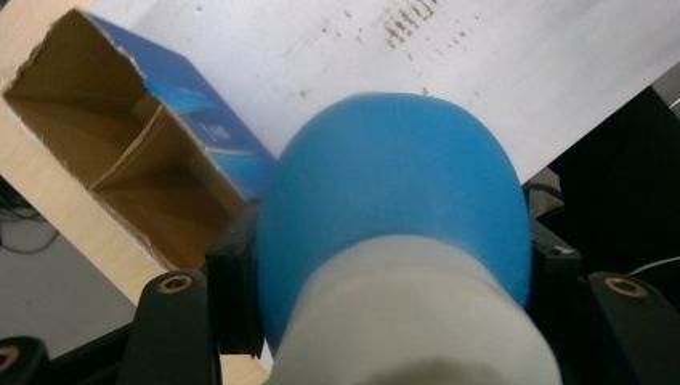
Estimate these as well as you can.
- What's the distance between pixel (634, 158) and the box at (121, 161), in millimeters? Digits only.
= 629
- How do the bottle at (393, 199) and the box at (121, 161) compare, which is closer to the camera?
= bottle
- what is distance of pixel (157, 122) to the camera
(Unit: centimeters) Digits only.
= 27.5
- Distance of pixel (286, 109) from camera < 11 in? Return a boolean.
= False
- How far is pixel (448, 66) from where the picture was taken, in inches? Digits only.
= 15.8
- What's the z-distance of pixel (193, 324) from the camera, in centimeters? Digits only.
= 5.9
